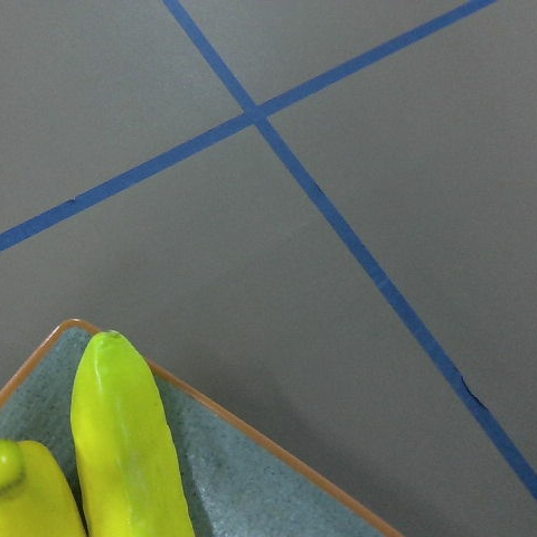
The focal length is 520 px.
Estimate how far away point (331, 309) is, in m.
0.310
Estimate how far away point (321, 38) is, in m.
0.375
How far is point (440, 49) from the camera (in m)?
0.383
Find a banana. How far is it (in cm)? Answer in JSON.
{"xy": [126, 458], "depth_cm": 19.3}
